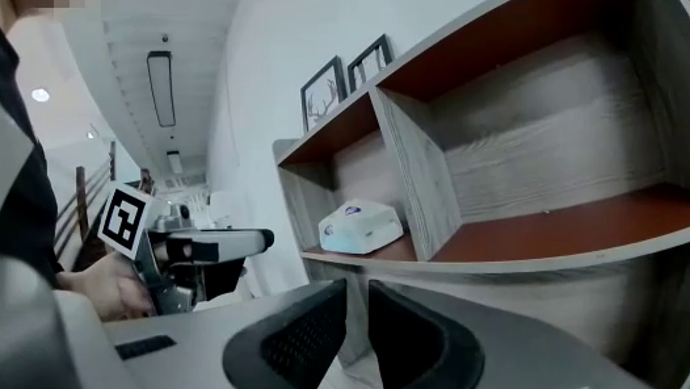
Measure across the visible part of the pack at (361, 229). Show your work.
Real span ≈ 8.7 cm
Endpoints: (361, 199), (361, 254)
Apparent span = 254 - 199 = 55 px
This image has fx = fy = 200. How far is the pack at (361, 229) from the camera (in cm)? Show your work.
Distance = focal length * real span / apparent span = 200 * 8.7 / 55 = 31.6 cm
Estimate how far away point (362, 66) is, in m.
0.364
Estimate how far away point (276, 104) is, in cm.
68.8
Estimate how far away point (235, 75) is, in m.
1.108
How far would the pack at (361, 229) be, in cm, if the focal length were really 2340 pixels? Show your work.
Distance = focal length * real span / apparent span = 2340 * 8.7 / 55 = 370.1 cm
